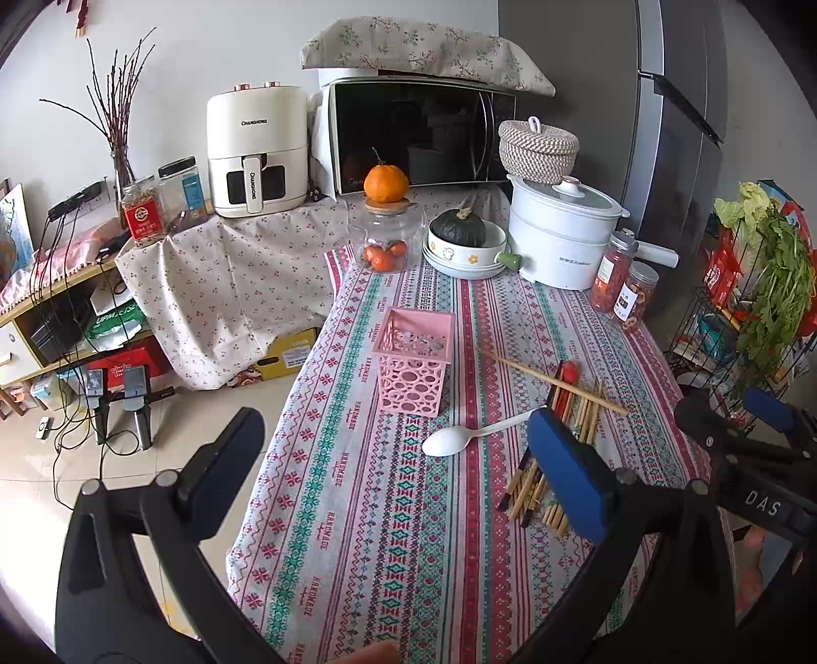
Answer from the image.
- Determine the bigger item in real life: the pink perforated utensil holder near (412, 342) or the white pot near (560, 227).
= white pot
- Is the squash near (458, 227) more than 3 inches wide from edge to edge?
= yes
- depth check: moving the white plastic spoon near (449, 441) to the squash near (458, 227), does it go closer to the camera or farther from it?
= farther
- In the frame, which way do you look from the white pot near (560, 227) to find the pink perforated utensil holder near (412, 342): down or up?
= down
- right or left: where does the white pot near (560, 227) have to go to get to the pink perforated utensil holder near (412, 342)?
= left
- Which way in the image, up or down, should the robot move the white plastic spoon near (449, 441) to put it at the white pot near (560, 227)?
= up
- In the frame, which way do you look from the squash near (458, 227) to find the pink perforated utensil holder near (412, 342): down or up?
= down
